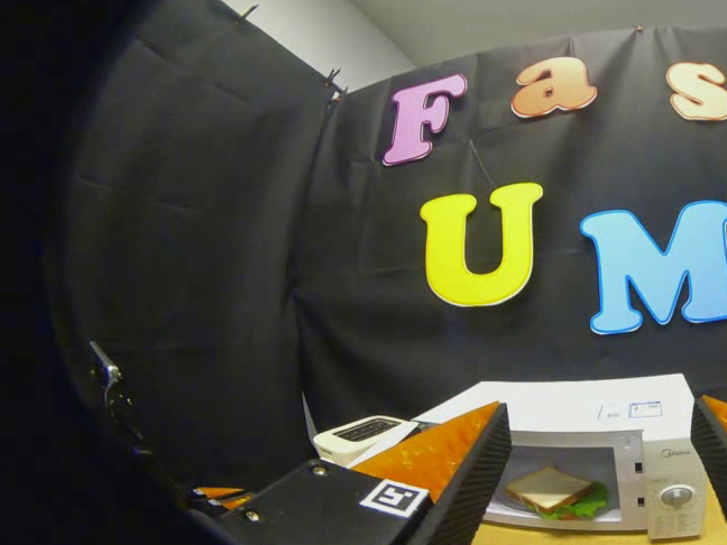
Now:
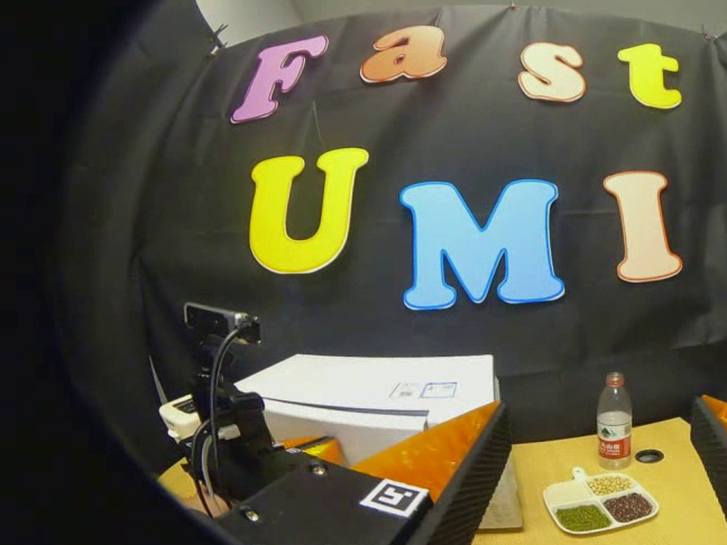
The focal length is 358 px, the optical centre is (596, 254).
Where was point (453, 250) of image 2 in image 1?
[637, 275]
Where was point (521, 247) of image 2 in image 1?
[702, 267]
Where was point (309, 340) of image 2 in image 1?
[493, 368]
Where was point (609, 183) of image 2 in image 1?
out of view
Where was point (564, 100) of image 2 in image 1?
[719, 118]
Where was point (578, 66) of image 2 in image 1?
[722, 83]
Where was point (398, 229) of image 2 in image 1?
[581, 258]
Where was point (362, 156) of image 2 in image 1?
[536, 190]
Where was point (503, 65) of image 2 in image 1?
[651, 89]
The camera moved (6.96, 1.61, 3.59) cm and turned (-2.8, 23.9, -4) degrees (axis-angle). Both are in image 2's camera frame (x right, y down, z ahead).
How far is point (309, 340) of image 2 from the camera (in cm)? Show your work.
Match in image 1: (493, 368)
Lens distortion: too large to triangulate
Estimated depth ≈ 56.0 cm
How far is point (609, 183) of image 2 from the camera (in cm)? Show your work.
Match in image 1: out of view, so can't triangulate
Estimated depth ≈ 83.9 cm
